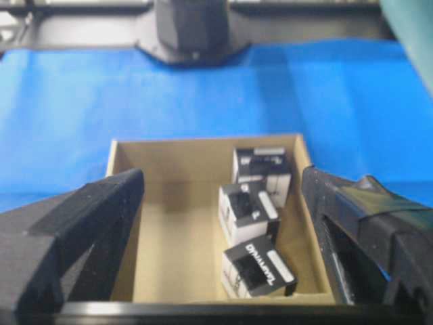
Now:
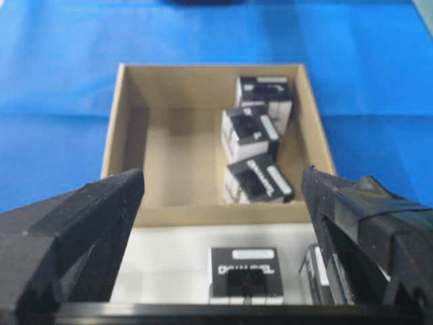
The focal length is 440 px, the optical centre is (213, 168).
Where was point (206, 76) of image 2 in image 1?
[201, 150]
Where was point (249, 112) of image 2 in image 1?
[246, 189]
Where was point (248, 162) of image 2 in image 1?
[247, 247]
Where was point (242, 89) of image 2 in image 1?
[239, 163]
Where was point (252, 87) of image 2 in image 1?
[248, 160]
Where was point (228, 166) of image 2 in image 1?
[226, 251]
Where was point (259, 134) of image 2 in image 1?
[257, 213]
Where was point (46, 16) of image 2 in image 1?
[39, 86]
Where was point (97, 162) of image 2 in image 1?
hidden
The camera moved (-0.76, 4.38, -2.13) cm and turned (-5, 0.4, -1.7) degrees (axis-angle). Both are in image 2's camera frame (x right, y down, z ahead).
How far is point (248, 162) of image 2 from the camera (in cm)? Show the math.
Match in image 1: (247, 247)
Lens distortion: small
With the camera's turn undone = (247, 247) rotated by (5, -0.4, 1.7) degrees = (242, 209)
Parallax in y = 209 - 162 = 47 px
Pixels from centre = 209 - 168 = 41 px
Depth = (focal length · move down - pixels from centre · move ahead) / parallax = (440 · 4.38 - 41 · (-2.13)) / 47 = (1927.2 - (-87.33)) / 47 = 2014.53 / 47 = 42.9 cm
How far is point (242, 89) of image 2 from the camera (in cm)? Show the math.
Match in image 1: (239, 163)
Lens distortion: small
With the camera's turn undone = (239, 163) rotated by (5, -0.4, 1.7) degrees = (237, 125)
Parallax in y = 125 - 89 = 36 px
Pixels from centre = 125 - 168 = -43 px
Depth = (focal length · move down - pixels from centre · move ahead) / parallax = (440 · 4.38 - (-43) · (-2.13)) / 36 = (1927.2 - 91.59) / 36 = 1835.61 / 36 = 51.0 cm
